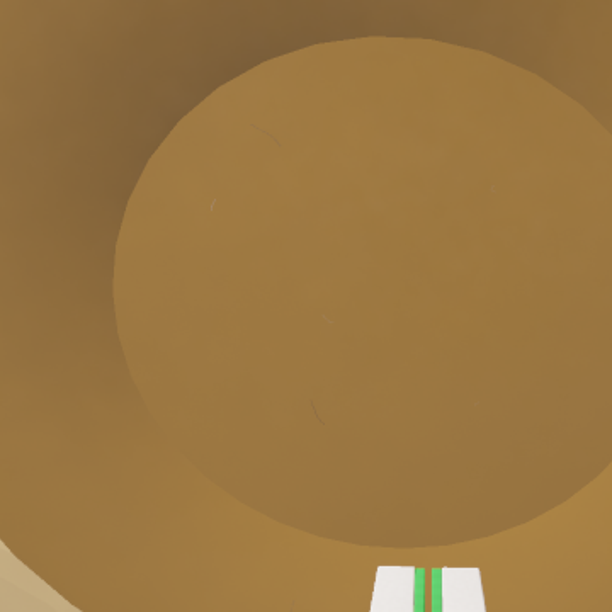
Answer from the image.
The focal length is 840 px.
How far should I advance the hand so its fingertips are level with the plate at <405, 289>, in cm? Approximately 5.8 centimeters.
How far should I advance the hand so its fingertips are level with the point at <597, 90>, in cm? Approximately 5.6 centimeters.
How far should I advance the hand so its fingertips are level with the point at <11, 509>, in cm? Approximately 4.9 centimeters.
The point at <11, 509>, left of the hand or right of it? Should be left.
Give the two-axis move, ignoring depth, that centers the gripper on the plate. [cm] About 0.6 centimeters to the left and 2.8 centimeters up.
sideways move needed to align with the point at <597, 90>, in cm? 3.0 centimeters to the right, more or less.
